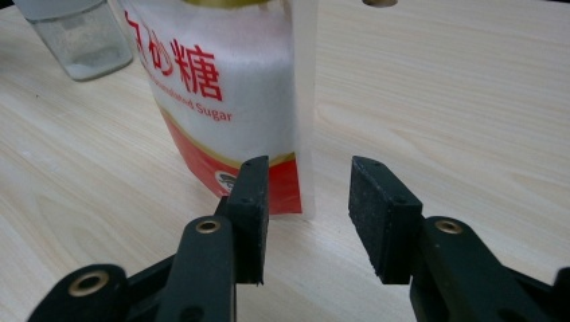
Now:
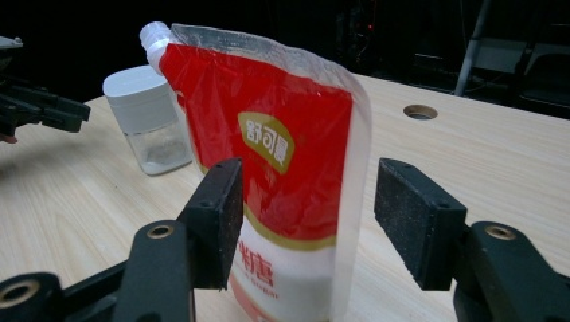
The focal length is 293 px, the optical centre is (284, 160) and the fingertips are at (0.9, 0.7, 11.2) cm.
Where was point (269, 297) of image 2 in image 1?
[221, 123]
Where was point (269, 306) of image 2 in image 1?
[223, 143]
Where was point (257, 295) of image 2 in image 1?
[206, 131]
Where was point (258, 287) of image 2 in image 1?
[206, 114]
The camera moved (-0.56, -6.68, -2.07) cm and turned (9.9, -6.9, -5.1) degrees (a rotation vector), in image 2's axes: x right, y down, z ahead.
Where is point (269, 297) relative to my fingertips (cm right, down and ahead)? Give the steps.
Same point in image 1: (221, 123)
Lens distortion: small
With the camera's turn undone = (221, 123) rotated by (-9.9, 6.9, 5.1) degrees = (259, 170)
Disparity in y = 170 − 297 = -127 px
Pixels from centre = 170 − 160 = 10 px
Depth = (focal length × move down − pixels from centre × move ahead) ÷ disparity = (293 × (-6.68) − 10 × (-2.07)) ÷ (-127) = (-1957.24 − (-20.7)) ÷ (-127) = -1936.54 ÷ (-127) = 15.2 cm
Right of the camera = (x − centre x) × depth ÷ focal length = (269 − 284) × 15.2 ÷ 293 = -0.8 cm
Down from the camera = (y − centre y) × depth ÷ focal length = (297 − 160) × 15.2 ÷ 293 = 7.1 cm
From the fingertips = (right, down, depth) − fingertips = (-0.8, 7.1, 15.2) − (0.9, 0.7, 11.2) = (-1.7, 6.4, 4.0) cm
If I closed now, would that point be between the fingertips? no
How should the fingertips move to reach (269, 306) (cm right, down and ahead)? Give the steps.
Same point in image 1: (223, 143)
Lens distortion: small
With the camera's turn undone = (223, 143) rotated by (-9.9, 6.9, 5.1) degrees = (258, 190)
Disparity in y = 190 − 306 = -116 px
Pixels from centre = 190 − 160 = 30 px
Depth = (focal length × move down − pixels from centre × move ahead) ÷ disparity = (293 × (-6.68) − 30 × (-2.07)) ÷ (-116) = (-1957.24 − (-62.1)) ÷ (-116) = -1895.14 ÷ (-116) = 16.3 cm
Right of the camera = (x − centre x) × depth ÷ focal length = (269 − 284) × 16.3 ÷ 293 = -0.8 cm
Down from the camera = (y − centre y) × depth ÷ focal length = (306 − 160) × 16.3 ÷ 293 = 8.1 cm
From the fingertips = (right, down, depth) − fingertips = (-0.8, 8.1, 16.3) − (0.9, 0.7, 11.2) = (-1.7, 7.4, 5.1) cm
If I closed now, would that point be between the fingertips? no
